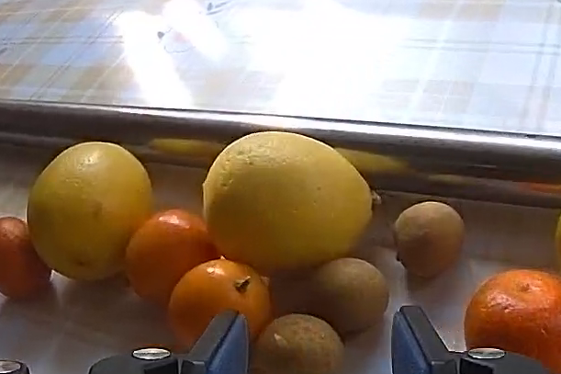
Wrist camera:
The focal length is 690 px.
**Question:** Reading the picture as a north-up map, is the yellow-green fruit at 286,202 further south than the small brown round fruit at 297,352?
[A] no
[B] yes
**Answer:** A

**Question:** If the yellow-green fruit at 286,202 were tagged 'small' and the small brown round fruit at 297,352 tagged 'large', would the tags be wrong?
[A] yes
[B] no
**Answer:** A

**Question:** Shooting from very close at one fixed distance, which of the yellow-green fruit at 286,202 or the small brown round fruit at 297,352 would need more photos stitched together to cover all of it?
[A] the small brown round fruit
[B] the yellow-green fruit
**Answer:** B

